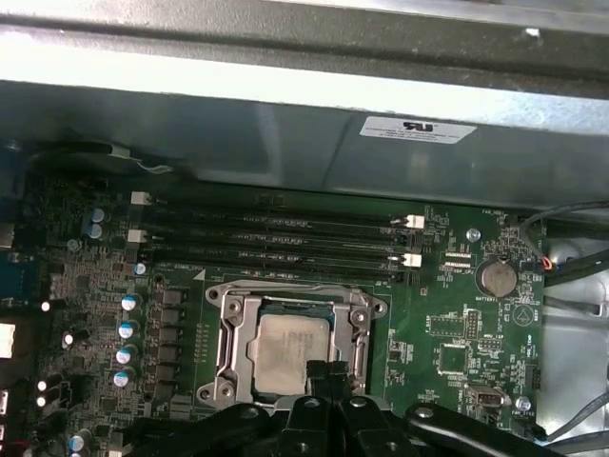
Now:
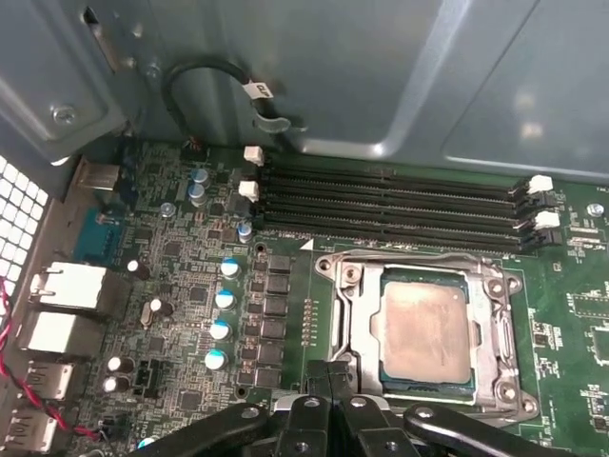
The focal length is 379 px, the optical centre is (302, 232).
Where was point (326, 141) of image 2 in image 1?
[217, 171]
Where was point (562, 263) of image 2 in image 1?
[429, 288]
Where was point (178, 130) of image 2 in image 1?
[71, 168]
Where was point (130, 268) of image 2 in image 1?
[44, 308]
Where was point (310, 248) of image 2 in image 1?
[202, 278]
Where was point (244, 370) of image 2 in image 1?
[149, 381]
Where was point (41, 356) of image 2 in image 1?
out of view
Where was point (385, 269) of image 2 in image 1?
[264, 301]
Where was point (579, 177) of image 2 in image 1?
[464, 203]
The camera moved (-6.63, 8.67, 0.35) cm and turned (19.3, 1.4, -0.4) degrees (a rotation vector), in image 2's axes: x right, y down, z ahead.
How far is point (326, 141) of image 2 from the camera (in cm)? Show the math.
Match in image 1: (217, 171)
Lens distortion: small
Corrected for the turn = (217, 171) rotated by (-19.3, -1.4, 0.4) degrees = (207, 299)
Parallax in y = 299 - 141 = 158 px
Pixels from centre = 299 - 232 = 67 px
Depth = (focal length × move down - pixels from centre × move ahead) / parallax = (379 × 8.67 - 67 × 0.35) / 158 = (3285.93 - 23.45) / 158 = 3262.48 / 158 = 20.6 cm
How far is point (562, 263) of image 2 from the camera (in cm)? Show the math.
Match in image 1: (429, 288)
Lens distortion: small
Corrected for the turn = (429, 288) rotated by (-19.3, -1.4, 0.4) degrees = (432, 431)
Parallax in y = 431 - 263 = 168 px
Pixels from centre = 431 - 232 = 199 px
Depth = (focal length × move down - pixels from centre × move ahead) / parallax = (379 × 8.67 - 199 × 0.35) / 168 = (3285.93 - 69.65) / 168 = 3216.28 / 168 = 19.1 cm
